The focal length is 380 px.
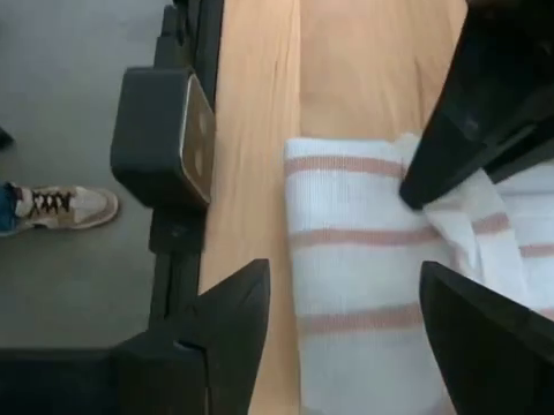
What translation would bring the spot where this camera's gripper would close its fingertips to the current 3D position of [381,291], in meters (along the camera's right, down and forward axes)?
(0.026, 0.018, 0.056)

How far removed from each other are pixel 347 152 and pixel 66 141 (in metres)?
1.075

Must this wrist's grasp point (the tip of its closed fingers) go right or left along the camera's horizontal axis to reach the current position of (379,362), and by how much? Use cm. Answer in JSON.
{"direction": "right", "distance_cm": 2.3}

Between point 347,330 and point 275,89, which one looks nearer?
point 347,330

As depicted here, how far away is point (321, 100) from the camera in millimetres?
204

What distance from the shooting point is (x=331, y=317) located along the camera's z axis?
0.160m

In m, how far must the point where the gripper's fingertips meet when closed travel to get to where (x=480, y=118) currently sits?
0.074

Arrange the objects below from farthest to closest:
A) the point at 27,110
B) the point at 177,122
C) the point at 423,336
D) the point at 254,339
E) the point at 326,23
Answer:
1. the point at 27,110
2. the point at 326,23
3. the point at 423,336
4. the point at 177,122
5. the point at 254,339

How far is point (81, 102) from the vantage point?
1089 mm

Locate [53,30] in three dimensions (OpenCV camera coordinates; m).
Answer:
(-0.652, -0.521, 1.160)

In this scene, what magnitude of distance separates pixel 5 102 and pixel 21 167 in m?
0.208

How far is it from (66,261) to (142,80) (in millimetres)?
941

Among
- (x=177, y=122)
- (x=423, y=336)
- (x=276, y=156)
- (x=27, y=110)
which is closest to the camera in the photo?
(x=177, y=122)

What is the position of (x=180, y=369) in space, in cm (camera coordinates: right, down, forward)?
(-1.3, 2.1, 5.0)

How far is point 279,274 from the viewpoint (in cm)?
17.3

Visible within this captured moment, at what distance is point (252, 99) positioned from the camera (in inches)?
7.99

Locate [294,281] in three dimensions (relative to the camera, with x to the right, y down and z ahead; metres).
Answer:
(0.008, 0.033, 0.163)

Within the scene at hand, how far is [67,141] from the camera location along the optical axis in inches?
41.50

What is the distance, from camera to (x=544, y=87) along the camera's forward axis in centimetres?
11.2

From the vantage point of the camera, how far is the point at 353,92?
206 mm

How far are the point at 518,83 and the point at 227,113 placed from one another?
0.444ft

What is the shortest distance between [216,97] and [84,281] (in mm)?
882

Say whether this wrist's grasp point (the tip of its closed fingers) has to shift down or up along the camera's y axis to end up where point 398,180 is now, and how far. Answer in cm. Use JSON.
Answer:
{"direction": "up", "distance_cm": 3.2}

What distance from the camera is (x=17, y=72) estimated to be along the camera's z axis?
1115 mm

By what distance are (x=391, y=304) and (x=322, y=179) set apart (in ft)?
0.212

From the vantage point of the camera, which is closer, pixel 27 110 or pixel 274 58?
pixel 274 58
